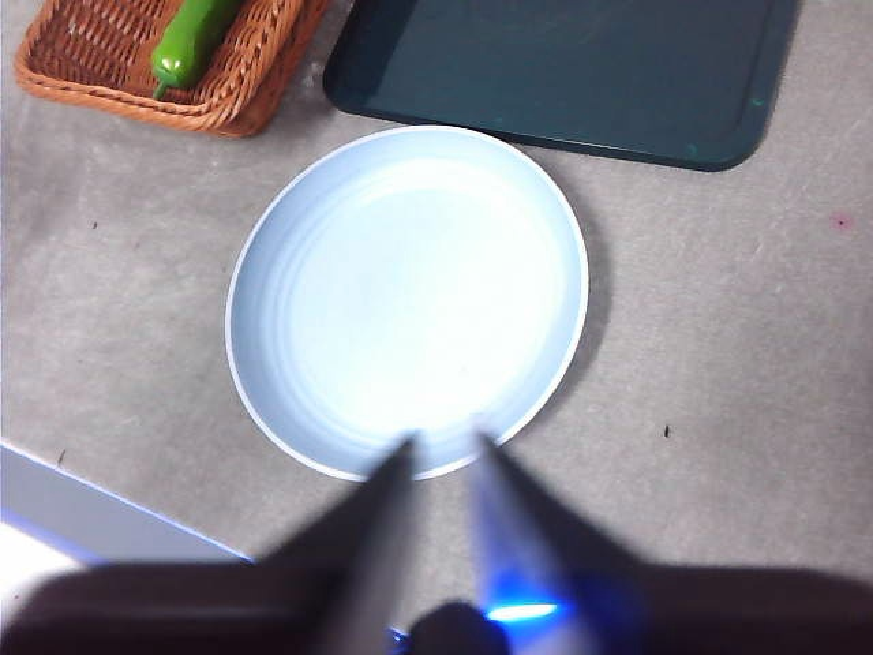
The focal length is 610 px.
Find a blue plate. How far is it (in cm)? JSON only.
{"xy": [408, 292], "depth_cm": 35.1}
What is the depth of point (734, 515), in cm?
27.5
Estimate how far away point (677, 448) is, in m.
0.290
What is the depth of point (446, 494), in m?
0.310
